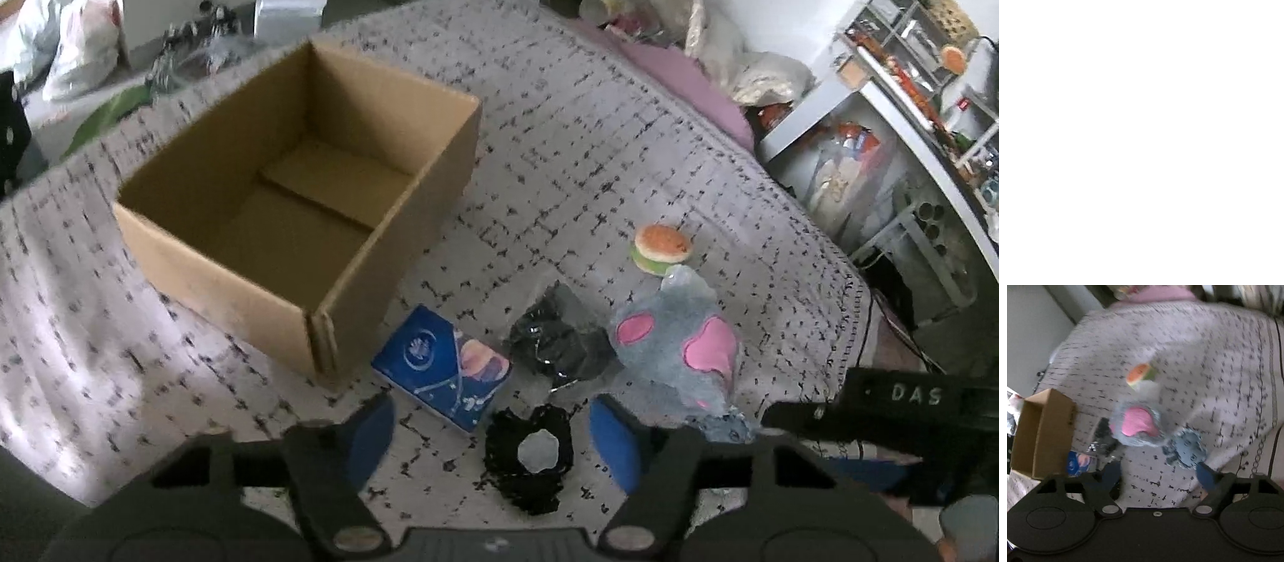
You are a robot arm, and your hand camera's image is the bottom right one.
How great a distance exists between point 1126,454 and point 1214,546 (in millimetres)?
249

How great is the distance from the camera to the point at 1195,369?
0.280 m

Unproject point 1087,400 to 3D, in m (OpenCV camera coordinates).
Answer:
(-0.139, -0.054, 0.362)

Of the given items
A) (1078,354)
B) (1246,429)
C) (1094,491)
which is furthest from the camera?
(1078,354)

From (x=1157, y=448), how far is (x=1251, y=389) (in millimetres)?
202

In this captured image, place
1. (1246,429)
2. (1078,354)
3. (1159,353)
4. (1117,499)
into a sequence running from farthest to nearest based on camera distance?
(1078,354), (1159,353), (1117,499), (1246,429)

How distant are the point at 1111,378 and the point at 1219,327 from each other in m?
0.289

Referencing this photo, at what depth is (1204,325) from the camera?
0.314 m

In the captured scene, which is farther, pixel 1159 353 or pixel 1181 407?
pixel 1159 353

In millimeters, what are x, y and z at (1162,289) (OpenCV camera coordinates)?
(50, -492, 425)

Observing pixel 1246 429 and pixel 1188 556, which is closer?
pixel 1188 556

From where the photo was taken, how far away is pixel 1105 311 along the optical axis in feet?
1.583

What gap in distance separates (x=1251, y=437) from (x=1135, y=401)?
0.613 ft

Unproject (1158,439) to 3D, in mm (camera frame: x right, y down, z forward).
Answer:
(17, 21, 214)

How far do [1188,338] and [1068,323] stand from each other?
4.951 feet

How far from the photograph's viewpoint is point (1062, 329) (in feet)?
3.986

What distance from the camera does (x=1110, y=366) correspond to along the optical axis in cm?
37.5

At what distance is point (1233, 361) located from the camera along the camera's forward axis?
0.872 ft

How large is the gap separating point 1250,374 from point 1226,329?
5.33 inches

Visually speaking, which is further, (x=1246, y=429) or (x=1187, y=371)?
(x=1187, y=371)

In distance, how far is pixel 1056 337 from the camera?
1.187 m

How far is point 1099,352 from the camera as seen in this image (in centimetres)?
40.9

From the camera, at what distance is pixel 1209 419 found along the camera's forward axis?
0.815 ft
